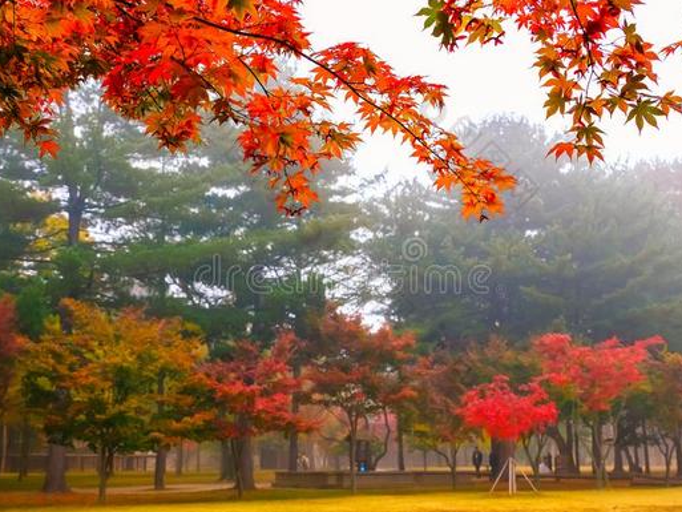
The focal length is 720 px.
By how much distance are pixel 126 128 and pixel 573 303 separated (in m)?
20.9

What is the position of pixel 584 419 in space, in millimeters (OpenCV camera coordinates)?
(9013, 6057, 26621)

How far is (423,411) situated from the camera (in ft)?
77.6

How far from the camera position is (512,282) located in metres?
32.0

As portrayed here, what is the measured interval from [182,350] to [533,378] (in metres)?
11.4

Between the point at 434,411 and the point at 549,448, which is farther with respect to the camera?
the point at 549,448

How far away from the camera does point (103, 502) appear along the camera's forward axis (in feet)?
61.4

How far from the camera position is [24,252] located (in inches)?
1008

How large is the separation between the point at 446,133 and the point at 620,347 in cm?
2298

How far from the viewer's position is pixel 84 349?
18.9 metres

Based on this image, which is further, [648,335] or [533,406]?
[648,335]

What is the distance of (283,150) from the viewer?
13.8 ft

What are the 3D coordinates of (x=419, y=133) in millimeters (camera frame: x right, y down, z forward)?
(464, -723, 4270)

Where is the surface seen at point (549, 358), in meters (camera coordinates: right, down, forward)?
(6.95, 3.41, 23.94)

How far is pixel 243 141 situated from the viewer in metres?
4.30

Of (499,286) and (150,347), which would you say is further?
(499,286)

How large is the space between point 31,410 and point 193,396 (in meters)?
4.14

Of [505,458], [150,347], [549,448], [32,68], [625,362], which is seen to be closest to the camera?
[32,68]

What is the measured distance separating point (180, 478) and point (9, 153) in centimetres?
1756

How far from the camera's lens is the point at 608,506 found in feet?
52.8

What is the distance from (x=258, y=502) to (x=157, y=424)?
3.35 metres

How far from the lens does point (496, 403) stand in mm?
21157

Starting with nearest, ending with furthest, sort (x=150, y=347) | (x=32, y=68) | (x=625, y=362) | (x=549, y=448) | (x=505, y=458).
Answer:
(x=32, y=68), (x=150, y=347), (x=625, y=362), (x=505, y=458), (x=549, y=448)
